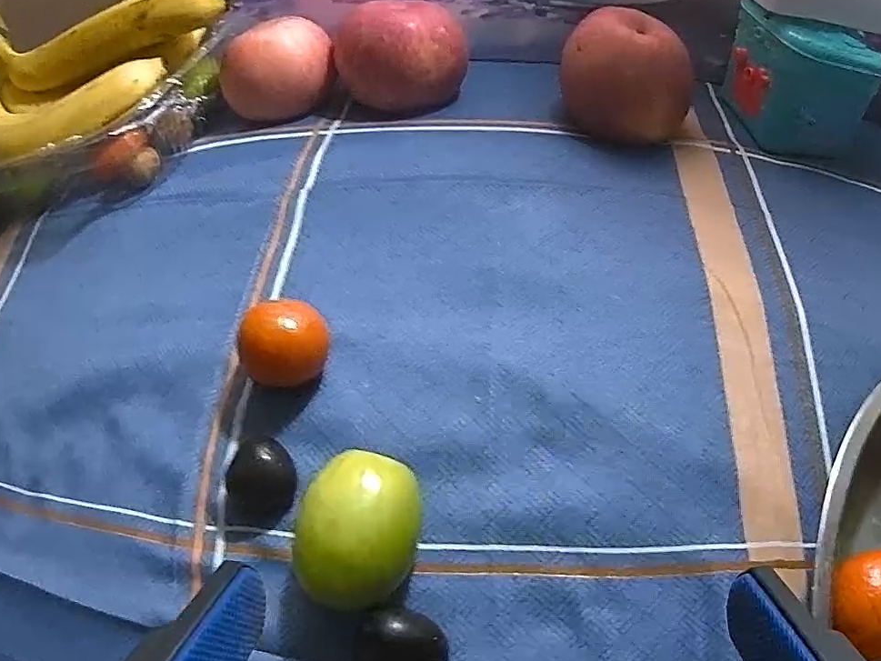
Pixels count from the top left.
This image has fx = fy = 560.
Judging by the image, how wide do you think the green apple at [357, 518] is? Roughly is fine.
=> It's about 4 cm across.
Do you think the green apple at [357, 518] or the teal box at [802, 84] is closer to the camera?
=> The green apple, it seems.
